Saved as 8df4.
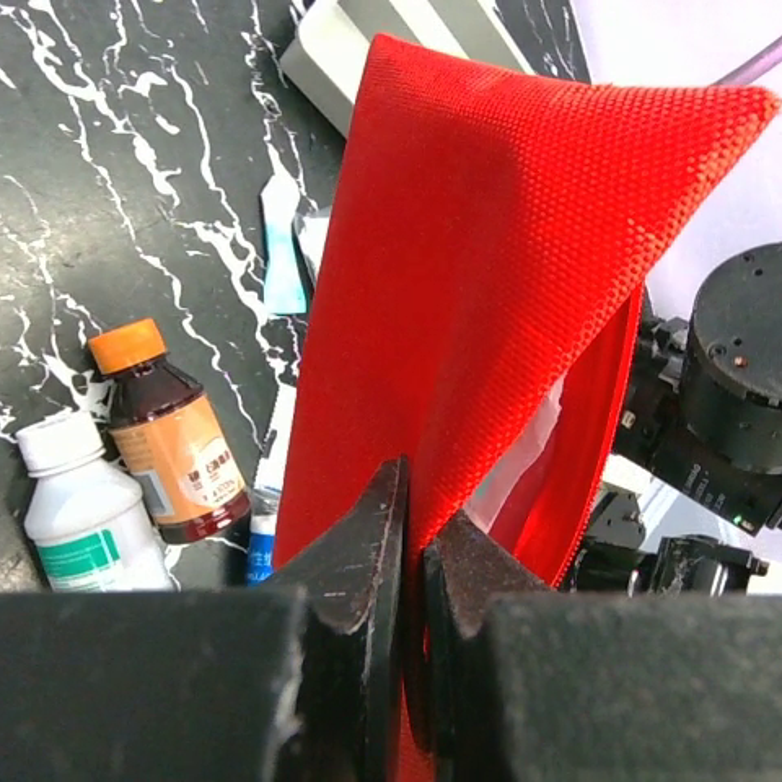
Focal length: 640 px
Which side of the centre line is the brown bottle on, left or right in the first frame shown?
left
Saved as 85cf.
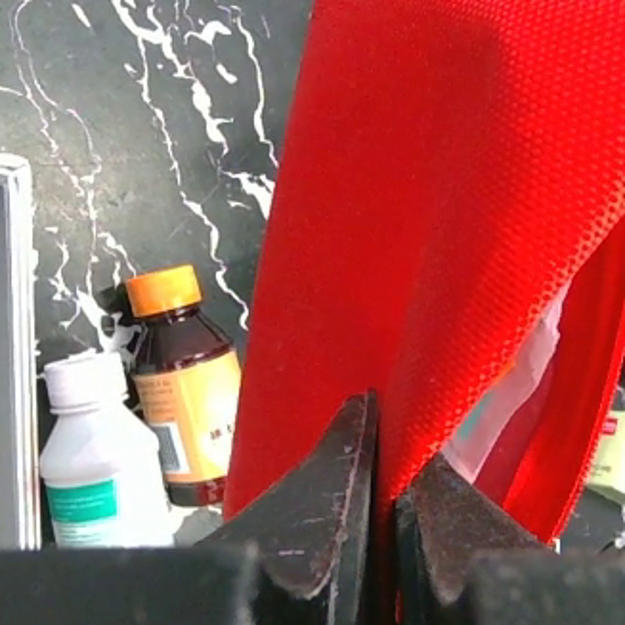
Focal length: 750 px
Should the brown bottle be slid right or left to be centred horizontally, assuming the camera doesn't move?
right
